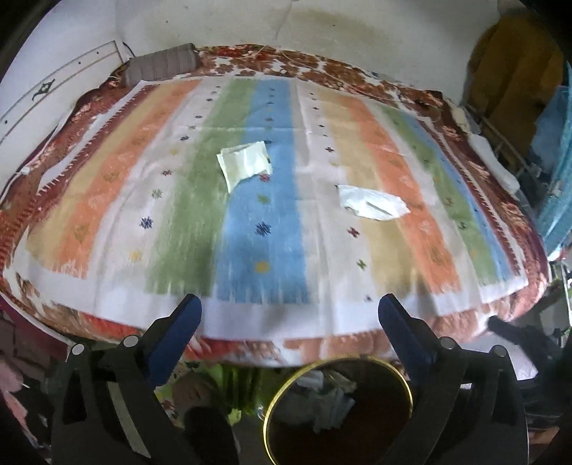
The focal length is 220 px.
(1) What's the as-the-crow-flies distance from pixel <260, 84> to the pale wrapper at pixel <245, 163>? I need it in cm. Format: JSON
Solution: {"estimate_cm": 54.4}
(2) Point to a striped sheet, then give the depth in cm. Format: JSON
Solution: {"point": [107, 200], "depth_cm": 29.4}
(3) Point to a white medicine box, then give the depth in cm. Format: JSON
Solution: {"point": null, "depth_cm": null}
